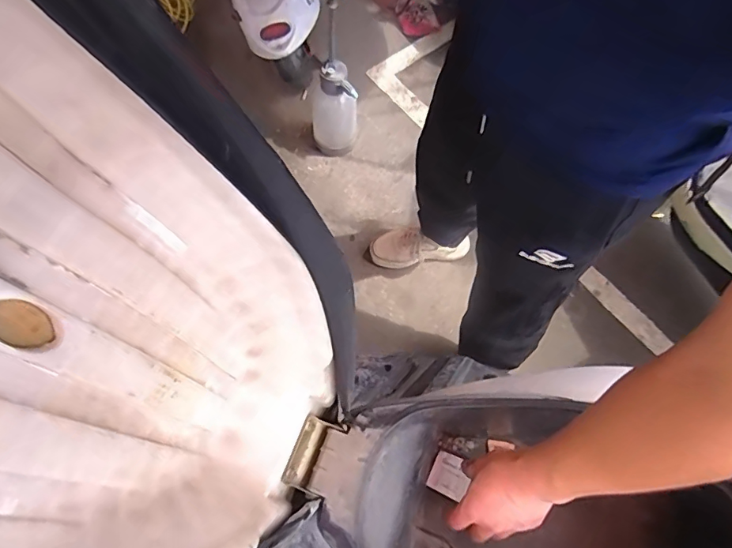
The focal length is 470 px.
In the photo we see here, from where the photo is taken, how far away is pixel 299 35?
1.278 meters

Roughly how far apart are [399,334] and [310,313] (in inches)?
31.40

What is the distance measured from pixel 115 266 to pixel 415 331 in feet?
3.161

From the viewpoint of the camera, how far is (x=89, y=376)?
28.8 cm

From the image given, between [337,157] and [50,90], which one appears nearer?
[50,90]

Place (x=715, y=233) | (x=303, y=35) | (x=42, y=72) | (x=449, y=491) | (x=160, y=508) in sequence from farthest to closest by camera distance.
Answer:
(x=303, y=35) > (x=715, y=233) > (x=449, y=491) > (x=160, y=508) > (x=42, y=72)

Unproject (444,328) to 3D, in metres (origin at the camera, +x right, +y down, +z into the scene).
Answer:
(0.197, 0.136, 1.188)

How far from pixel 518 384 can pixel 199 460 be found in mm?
394

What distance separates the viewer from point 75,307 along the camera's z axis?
0.906 feet

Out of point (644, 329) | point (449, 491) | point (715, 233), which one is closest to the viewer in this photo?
point (449, 491)

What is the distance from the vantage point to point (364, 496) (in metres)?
0.524

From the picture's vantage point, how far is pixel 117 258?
0.287 meters

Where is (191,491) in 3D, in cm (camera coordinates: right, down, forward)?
(-14.4, 18.0, 39.2)

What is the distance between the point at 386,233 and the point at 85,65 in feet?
3.453

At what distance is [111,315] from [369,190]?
3.555ft

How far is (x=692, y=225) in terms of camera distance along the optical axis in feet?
3.333

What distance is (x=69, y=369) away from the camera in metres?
0.274

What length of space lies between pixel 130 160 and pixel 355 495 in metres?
0.396

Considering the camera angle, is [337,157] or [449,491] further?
[337,157]

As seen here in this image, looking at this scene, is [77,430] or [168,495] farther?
[168,495]

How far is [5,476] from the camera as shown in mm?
248

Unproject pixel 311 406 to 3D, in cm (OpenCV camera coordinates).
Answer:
(-5.9, 14.2, 50.9)

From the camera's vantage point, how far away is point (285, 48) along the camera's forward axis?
1279 millimetres
